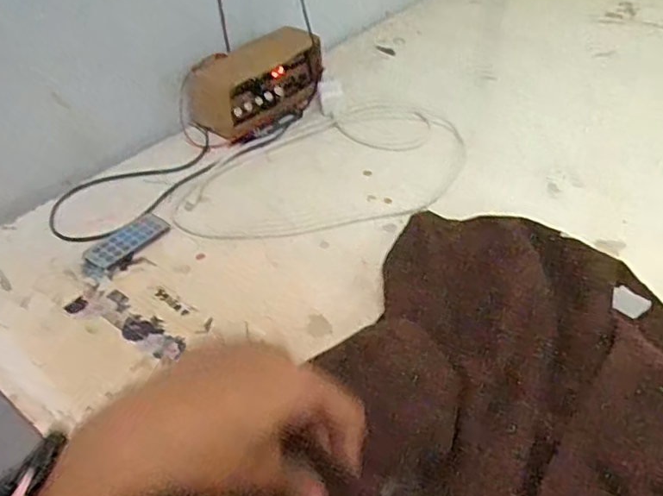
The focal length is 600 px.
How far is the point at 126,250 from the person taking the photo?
1.981ft

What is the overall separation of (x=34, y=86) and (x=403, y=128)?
415 millimetres

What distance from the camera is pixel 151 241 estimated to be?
61.5 centimetres

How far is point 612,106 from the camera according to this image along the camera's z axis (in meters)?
0.767

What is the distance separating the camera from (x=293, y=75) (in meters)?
0.798

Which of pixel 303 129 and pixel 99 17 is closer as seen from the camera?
pixel 99 17

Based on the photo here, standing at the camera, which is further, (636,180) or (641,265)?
(636,180)

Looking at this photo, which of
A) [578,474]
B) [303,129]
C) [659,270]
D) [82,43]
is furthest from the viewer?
[303,129]

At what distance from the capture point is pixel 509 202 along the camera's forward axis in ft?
2.107

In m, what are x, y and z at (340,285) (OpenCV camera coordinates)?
(0.008, 0.035, 0.560)

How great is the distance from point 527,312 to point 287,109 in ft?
1.500

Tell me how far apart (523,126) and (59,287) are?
559 millimetres

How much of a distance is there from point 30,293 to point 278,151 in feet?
1.025

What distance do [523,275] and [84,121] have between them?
510 millimetres

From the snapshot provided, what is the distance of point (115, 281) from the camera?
57.5cm

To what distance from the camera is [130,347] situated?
0.514m

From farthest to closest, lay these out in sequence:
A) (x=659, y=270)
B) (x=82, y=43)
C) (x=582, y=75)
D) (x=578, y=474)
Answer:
(x=582, y=75) > (x=82, y=43) > (x=659, y=270) > (x=578, y=474)

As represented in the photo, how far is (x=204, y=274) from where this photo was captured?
58.2 cm

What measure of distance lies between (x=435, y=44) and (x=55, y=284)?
0.673 metres

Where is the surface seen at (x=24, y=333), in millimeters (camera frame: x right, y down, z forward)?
(-273, 76, 540)

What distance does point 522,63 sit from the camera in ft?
2.895

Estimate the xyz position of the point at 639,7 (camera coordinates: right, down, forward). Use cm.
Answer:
(52.0, -40.7, 99.9)

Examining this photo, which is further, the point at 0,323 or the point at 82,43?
the point at 82,43
